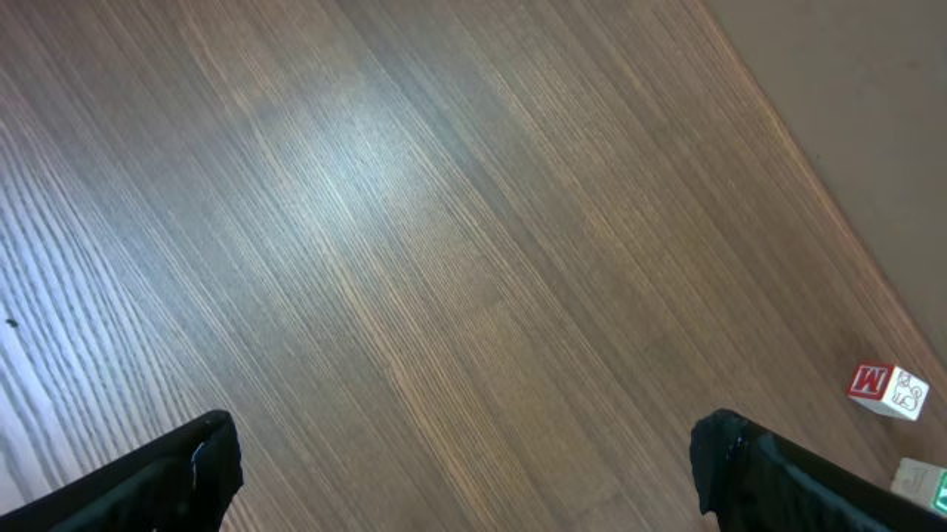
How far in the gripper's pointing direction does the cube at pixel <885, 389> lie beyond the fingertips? 20.3 cm
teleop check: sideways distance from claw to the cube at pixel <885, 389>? 30.0 cm right
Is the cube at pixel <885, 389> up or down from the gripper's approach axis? down
